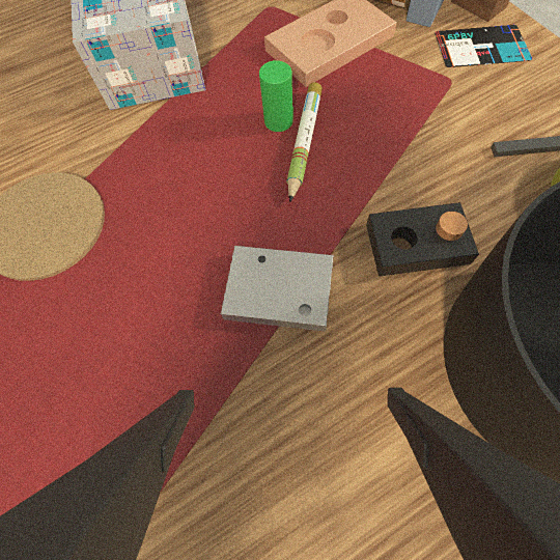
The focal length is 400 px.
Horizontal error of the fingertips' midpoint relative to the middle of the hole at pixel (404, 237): 6in
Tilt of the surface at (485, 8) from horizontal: 90 deg
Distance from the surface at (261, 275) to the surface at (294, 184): 3in
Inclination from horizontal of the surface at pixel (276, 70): 0 deg
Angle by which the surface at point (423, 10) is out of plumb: 0 deg
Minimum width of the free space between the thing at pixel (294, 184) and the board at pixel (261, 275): 2in
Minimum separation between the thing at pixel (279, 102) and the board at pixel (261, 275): 5in
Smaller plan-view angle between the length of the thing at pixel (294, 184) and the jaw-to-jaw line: 79 deg
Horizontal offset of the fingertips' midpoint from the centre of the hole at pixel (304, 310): 3in
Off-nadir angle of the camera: 24 deg
